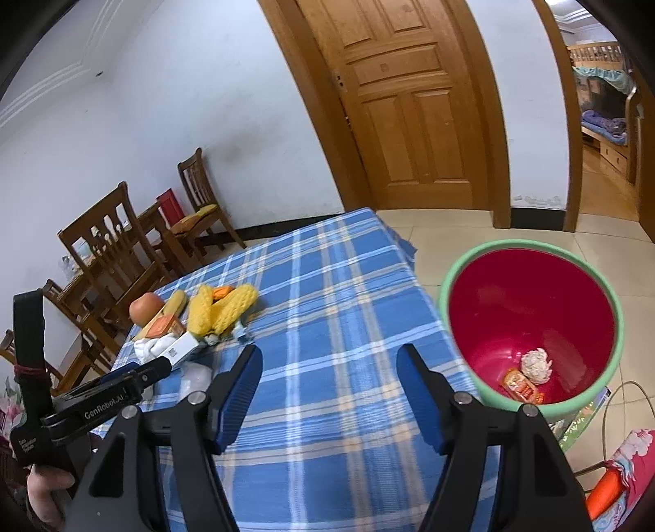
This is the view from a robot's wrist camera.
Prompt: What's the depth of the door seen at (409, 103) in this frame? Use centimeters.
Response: 106.5 cm.

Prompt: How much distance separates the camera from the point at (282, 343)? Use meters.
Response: Maybe 0.263 m.

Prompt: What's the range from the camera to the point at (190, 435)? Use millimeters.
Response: 56 mm.

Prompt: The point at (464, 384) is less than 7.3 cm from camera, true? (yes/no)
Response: No

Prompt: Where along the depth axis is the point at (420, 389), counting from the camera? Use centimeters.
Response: Estimated at 8.6 cm.

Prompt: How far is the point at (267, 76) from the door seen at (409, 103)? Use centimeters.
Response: Approximately 81.1 cm.

